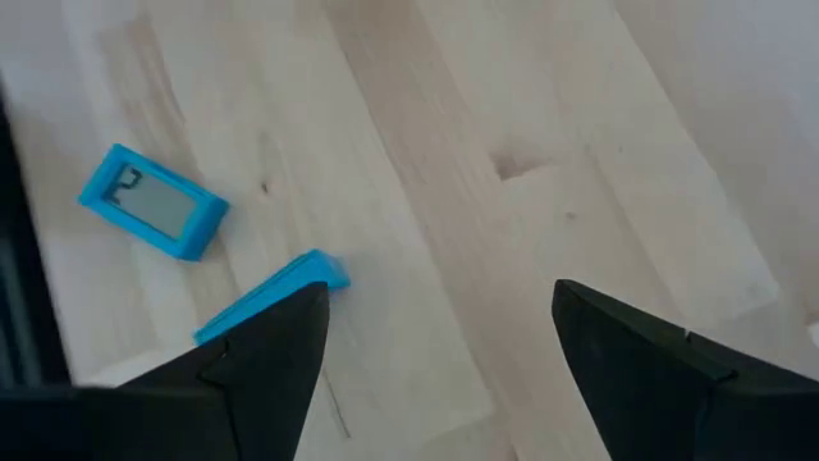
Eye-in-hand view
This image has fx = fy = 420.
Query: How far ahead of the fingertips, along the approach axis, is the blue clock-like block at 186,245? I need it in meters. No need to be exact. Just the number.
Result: 0.09
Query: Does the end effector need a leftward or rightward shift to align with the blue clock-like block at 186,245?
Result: left
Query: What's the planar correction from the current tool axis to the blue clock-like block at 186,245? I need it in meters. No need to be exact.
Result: 0.12 to the left; 0.02 down
